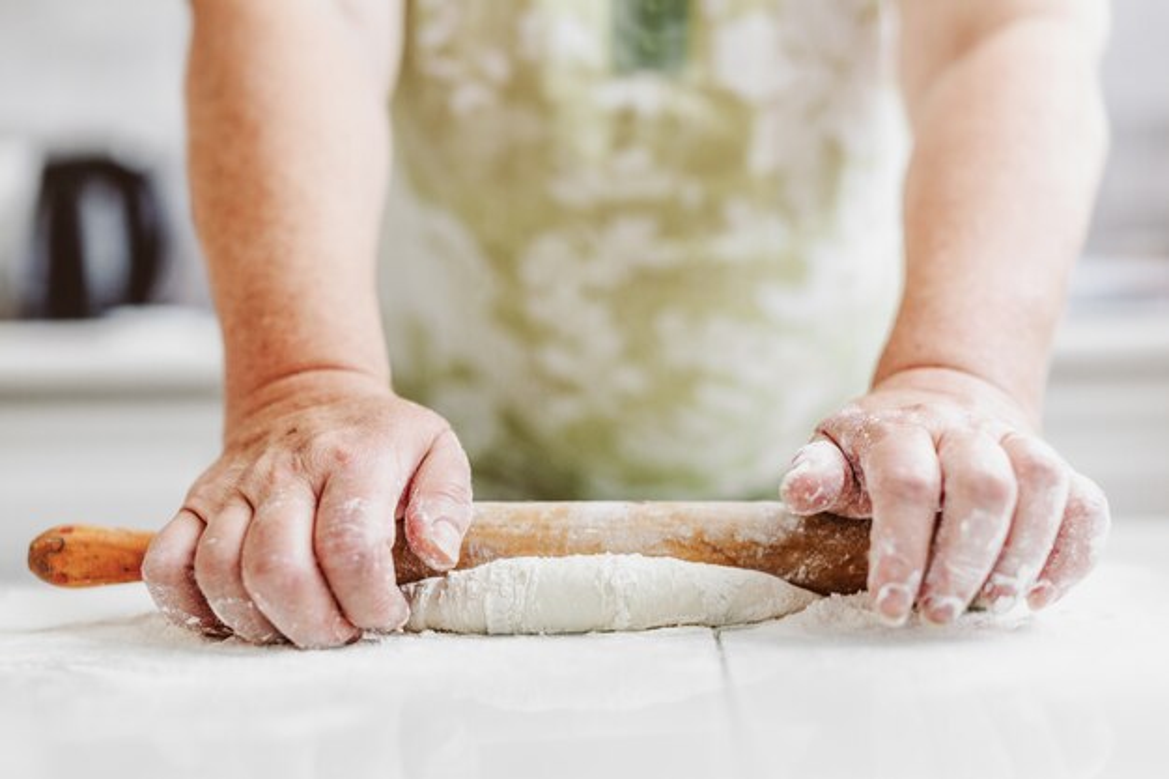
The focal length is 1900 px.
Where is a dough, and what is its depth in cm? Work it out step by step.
Location: (598, 596)
Edges: (408, 596), (811, 593)
Size in the image = sqrt((811 - 408)^2 + (596 - 593)^2) = 403 px
Real size ≈ 13.7 cm
Distance = focal length * real size / size in the image = 1900 * 13.7 / 403 = 64.6 cm
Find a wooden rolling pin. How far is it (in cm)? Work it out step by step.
Location: (551, 533)
Edges: (28, 548), (865, 533)
Size in the image = sqrt((865 - 28)^2 + (548 - 533)^2) = 837 px
Real size ≈ 29.3 cm
Distance = focal length * real size / size in the image = 1900 * 29.3 / 837 = 66.5 cm
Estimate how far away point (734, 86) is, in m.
0.93
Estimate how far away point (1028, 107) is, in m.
0.78
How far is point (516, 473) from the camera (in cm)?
95.1
